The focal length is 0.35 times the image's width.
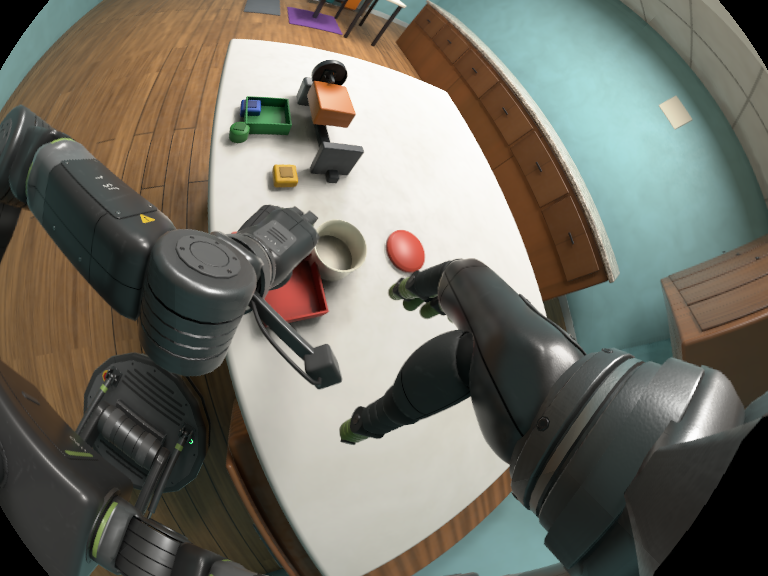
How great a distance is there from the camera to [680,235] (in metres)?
1.42

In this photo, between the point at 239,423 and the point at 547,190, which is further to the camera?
the point at 547,190

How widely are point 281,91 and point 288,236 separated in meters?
0.60

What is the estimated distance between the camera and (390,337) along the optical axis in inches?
20.63

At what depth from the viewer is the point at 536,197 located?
6.335ft

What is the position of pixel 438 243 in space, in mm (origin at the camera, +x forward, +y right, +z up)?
(674, 141, 115)

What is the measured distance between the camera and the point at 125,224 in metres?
0.10

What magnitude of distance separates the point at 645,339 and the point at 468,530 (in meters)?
2.91

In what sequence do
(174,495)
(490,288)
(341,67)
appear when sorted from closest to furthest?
(490,288)
(341,67)
(174,495)

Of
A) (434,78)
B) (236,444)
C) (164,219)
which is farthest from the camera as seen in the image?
(434,78)

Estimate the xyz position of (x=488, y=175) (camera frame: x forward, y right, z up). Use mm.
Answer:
(963, 427, 459)

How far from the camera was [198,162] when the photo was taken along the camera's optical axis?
1.10 m

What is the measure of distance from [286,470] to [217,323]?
0.37 meters

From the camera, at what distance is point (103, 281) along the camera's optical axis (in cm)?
9.5

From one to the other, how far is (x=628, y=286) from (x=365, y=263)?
3.07m

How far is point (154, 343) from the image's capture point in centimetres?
10.7

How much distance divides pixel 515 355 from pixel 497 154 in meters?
2.67

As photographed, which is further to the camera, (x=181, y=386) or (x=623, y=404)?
(x=181, y=386)

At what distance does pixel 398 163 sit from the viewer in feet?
2.26

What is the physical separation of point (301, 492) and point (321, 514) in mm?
63

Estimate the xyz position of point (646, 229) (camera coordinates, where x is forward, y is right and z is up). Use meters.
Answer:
(1.754, 2.729, 0.608)

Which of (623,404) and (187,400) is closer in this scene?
(623,404)

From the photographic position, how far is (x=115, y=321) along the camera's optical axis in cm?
73.0
